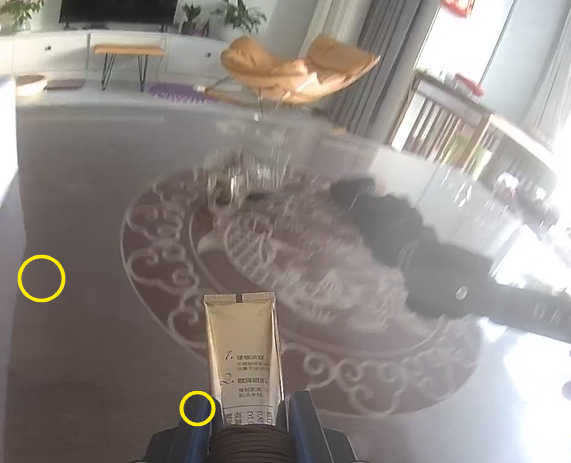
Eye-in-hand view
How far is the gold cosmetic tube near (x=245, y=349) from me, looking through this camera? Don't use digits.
thirteen centimetres
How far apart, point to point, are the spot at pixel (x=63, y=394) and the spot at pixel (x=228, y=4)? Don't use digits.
three hundred twenty centimetres
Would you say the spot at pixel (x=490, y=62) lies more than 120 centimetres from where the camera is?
yes
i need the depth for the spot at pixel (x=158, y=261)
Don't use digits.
twenty-six centimetres
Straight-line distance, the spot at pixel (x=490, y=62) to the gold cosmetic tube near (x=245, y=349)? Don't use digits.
three hundred sixty-two centimetres
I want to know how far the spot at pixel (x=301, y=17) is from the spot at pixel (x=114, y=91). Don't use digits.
one hundred seventy-three centimetres
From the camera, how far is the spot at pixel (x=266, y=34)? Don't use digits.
two hundred eighty-seven centimetres
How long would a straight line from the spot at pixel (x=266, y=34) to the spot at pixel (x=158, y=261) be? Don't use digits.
three hundred sixteen centimetres
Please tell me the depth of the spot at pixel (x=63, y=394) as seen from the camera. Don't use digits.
fifteen centimetres
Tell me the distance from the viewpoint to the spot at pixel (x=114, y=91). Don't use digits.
two hundred twenty-seven centimetres
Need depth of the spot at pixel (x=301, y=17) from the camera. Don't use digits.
two hundred eighty-seven centimetres
